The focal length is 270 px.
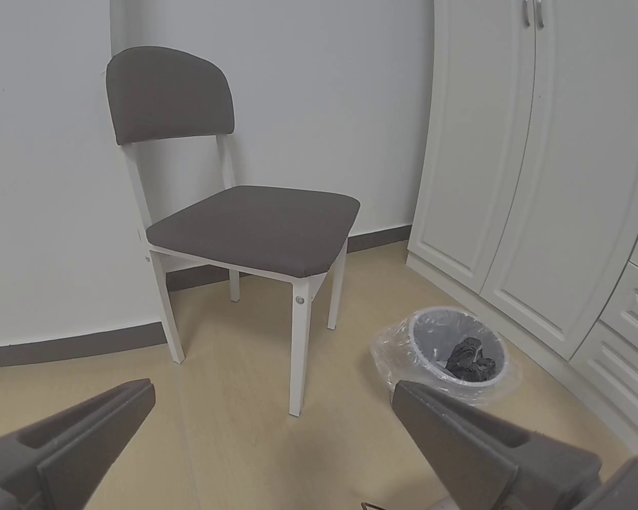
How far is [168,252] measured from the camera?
1.490 ft

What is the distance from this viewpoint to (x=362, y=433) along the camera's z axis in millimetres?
563

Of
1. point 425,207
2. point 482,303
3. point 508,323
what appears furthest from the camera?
point 425,207

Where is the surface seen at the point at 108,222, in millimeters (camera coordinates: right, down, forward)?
(-501, -80, 506)

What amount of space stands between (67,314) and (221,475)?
0.60 m

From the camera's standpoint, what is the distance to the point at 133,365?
24.42 inches

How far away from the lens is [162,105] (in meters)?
0.43

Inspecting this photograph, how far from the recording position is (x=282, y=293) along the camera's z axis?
3.339 ft

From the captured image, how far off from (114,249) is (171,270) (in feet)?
1.26

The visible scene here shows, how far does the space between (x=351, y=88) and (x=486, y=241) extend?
2.500ft

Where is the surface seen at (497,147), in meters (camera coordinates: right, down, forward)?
(0.600, -0.348, 0.769)

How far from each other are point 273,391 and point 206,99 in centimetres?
76.9

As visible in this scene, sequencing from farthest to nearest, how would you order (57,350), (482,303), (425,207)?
1. (425,207)
2. (482,303)
3. (57,350)

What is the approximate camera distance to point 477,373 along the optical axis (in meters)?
0.46

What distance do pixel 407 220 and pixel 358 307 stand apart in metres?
0.70

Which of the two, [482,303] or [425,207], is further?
[425,207]

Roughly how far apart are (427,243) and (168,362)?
1.09m

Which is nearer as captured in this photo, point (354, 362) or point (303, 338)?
point (303, 338)

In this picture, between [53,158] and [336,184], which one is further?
[336,184]

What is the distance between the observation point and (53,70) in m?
0.30

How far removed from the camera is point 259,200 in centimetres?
60.9

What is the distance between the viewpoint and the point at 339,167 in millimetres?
1093

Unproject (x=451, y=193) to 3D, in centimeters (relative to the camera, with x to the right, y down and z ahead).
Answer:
(51.7, -23.4, 97.5)
